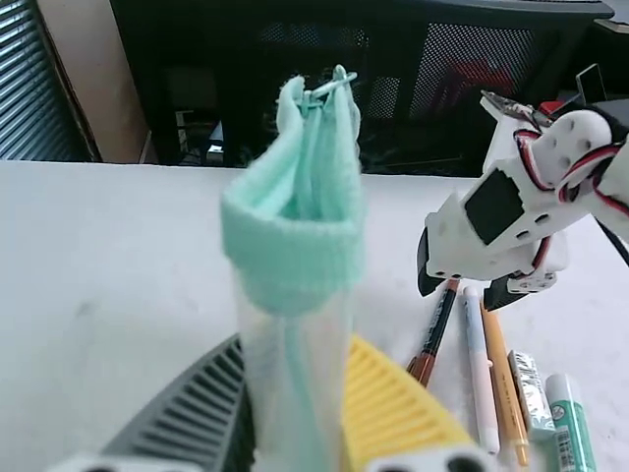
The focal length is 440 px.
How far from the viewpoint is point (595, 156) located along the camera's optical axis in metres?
0.185

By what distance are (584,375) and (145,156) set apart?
1.287 m

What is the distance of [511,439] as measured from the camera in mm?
269

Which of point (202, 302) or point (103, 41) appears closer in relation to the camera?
point (202, 302)

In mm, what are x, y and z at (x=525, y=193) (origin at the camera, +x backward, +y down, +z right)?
(-216, -21, 102)

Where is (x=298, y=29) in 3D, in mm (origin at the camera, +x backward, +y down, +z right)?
(-500, -233, -19)

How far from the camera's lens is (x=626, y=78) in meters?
1.610

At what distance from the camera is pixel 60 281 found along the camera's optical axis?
34.5 centimetres

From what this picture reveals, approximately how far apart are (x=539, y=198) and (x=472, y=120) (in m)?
0.481

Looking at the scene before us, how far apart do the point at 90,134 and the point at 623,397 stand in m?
1.014

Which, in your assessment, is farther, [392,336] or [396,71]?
[396,71]

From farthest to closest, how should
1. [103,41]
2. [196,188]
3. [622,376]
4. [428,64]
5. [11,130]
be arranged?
[103,41] → [11,130] → [428,64] → [196,188] → [622,376]

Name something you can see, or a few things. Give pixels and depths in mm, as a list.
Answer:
- green-capped stick [570,434]: 266 mm

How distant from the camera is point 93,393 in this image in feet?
0.905

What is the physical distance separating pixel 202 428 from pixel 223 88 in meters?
0.572

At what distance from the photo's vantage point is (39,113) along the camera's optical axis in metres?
0.842

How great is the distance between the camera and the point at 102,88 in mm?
1048

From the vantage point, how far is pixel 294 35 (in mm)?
511
